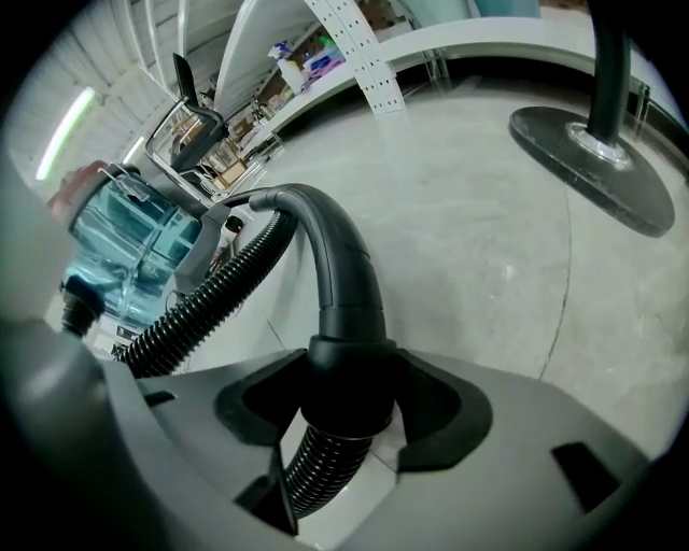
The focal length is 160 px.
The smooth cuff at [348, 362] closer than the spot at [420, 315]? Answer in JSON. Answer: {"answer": true}
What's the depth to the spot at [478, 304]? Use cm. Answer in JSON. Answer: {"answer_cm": 9.7}
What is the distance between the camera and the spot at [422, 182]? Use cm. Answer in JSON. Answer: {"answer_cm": 17.4}
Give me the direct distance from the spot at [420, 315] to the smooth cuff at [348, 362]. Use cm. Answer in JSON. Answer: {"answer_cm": 7.0}
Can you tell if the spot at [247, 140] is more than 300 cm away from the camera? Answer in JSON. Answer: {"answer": false}
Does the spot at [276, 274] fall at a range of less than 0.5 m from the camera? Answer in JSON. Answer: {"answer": true}
